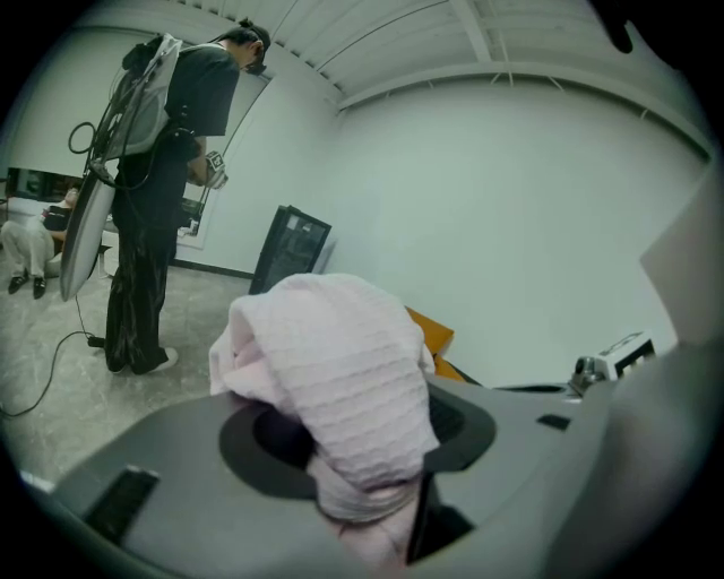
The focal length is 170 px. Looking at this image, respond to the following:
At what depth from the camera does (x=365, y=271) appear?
3.919ft

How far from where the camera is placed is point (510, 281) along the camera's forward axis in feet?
2.108

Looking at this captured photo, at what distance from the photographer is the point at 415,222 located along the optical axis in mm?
1001

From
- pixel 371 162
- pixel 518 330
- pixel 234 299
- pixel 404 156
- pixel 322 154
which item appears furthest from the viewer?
pixel 322 154

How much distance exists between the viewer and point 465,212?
0.812 meters

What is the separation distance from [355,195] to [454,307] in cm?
120.9

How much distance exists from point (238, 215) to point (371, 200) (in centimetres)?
162.9

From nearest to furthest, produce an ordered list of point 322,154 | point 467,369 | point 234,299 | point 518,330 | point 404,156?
point 518,330 → point 467,369 → point 404,156 → point 234,299 → point 322,154

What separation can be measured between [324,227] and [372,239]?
1.374ft

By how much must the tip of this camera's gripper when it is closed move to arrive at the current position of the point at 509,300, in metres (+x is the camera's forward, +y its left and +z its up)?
(0.526, -0.664, 0.003)

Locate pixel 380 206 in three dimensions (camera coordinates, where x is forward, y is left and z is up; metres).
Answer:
(1.197, -0.137, 0.621)

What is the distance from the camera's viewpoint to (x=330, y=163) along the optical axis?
175.9 centimetres

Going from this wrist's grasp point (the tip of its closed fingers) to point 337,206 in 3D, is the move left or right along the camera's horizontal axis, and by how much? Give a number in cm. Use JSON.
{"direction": "left", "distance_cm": 24.2}

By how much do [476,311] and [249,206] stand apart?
7.964 ft

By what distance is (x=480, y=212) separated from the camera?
0.760 meters

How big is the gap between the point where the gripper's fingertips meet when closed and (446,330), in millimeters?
756

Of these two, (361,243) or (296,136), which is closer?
(361,243)

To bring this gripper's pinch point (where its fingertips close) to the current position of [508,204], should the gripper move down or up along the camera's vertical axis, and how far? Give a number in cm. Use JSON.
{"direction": "up", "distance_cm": 49.2}

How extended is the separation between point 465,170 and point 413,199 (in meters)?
0.379

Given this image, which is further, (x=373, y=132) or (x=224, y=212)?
(x=224, y=212)

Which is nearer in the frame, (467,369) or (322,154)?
(467,369)

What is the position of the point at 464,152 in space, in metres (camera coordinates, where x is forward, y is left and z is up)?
(0.823, -0.656, 0.884)

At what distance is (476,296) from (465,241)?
0.296 m

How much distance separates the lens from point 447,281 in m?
0.840

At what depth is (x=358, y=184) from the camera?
139.0 centimetres

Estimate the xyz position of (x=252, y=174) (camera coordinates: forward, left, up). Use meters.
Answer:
(1.573, 1.280, 1.344)

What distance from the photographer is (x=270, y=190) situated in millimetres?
1791
